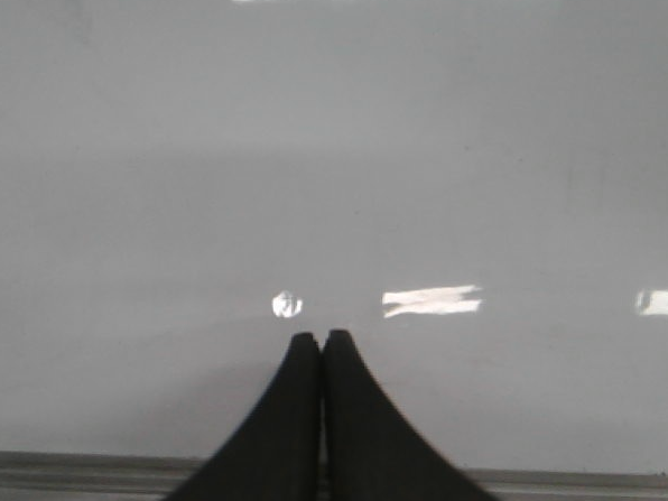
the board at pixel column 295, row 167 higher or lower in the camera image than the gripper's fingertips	Higher.
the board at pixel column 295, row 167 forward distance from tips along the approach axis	4.4 cm.
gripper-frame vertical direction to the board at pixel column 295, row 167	Up.
